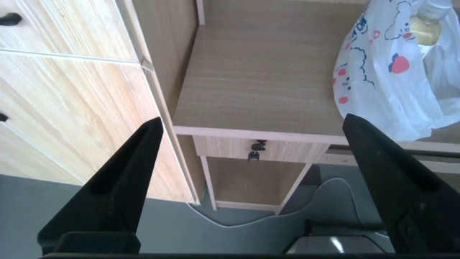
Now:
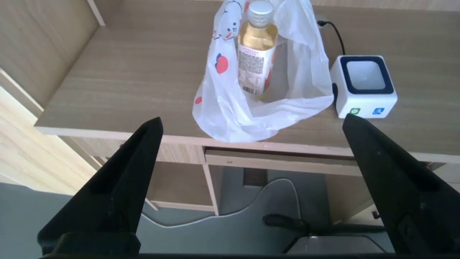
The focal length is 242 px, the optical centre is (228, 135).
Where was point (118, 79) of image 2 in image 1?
[239, 78]
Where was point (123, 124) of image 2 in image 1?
[264, 124]
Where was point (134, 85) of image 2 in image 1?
[258, 84]
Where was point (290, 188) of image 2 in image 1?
[346, 187]
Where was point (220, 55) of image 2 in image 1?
[397, 55]
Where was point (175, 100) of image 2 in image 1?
[306, 99]
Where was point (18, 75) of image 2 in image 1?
[159, 74]
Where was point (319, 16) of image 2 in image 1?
hidden
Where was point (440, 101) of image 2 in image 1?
out of view
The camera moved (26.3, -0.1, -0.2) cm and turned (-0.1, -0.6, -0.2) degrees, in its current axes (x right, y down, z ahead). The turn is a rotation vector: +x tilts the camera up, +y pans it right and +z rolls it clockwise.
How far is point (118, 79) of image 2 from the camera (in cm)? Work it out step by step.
Same point in image 1: (239, 78)
Lens distortion: small
With the camera's turn undone = (239, 78) rotated by (0.1, 0.6, 0.2) degrees = (242, 78)
Parallax in x = 242 − 118 = 124 px
Pixels from centre = 242 − 228 = 14 px
Depth = (focal length × move right − pixels from centre × move ahead) ÷ parallax = (242 × 26.3 − 14 × (-0.2)) ÷ 124 = (6364.6 − (-2.8)) ÷ 124 = 6367.4 ÷ 124 = 51.3 cm
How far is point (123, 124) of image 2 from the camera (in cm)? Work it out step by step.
Same point in image 1: (264, 124)
Lens distortion: small
With the camera's turn undone = (264, 124) rotated by (0.1, 0.6, 0.2) degrees = (267, 124)
Parallax in x = 267 − 123 = 144 px
Pixels from centre = 267 − 228 = 39 px
Depth = (focal length × move right − pixels from centre × move ahead) ÷ parallax = (242 × 26.3 − 39 × (-0.2)) ÷ 144 = (6364.6 − (-7.8)) ÷ 144 = 6372.4 ÷ 144 = 44.3 cm
